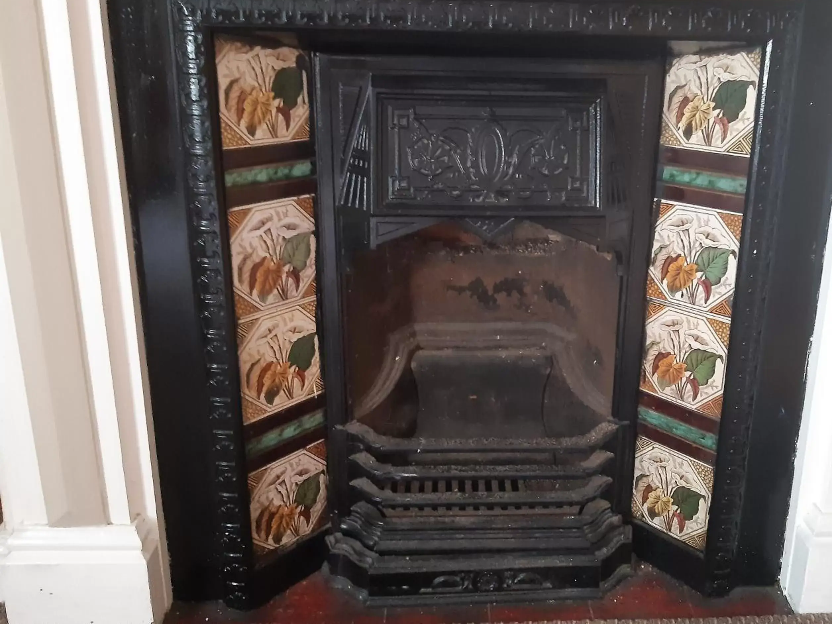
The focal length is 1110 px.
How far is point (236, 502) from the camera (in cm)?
157.8
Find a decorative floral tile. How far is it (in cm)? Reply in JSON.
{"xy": [272, 253], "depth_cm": 154.7}
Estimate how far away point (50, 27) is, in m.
1.356
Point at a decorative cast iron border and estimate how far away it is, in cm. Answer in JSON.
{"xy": [467, 19], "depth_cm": 141.0}
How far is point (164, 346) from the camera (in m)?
1.511
